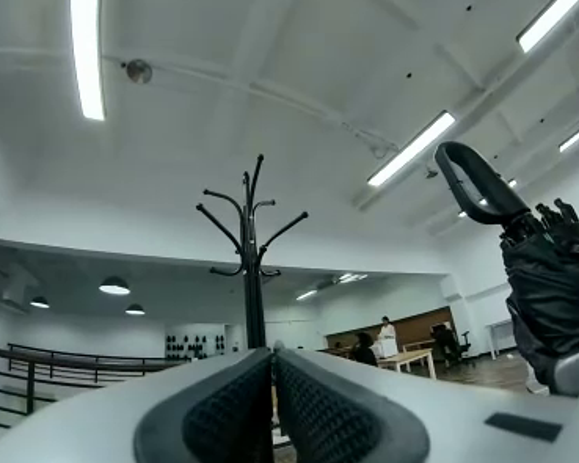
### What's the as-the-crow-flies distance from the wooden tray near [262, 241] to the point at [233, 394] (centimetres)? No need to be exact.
This image doesn't seem to have a wooden tray in it.

### How much is the distance from the coat rack near [251, 258] to the point at [226, 256] (centimetres)? No need to be exact.
About 239 cm apart.

